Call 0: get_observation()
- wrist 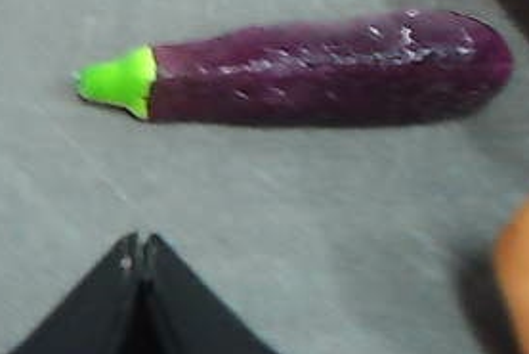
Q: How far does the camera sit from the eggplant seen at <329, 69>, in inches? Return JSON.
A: {"result_in": 12.7}
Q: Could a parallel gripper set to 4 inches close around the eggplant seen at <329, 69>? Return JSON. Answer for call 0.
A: {"result": true}
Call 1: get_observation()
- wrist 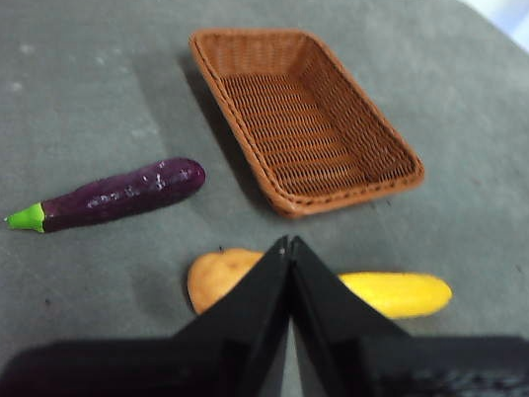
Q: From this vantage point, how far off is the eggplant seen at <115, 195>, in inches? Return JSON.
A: {"result_in": 15.6}
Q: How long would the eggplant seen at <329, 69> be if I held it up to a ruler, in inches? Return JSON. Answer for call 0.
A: {"result_in": 6.8}
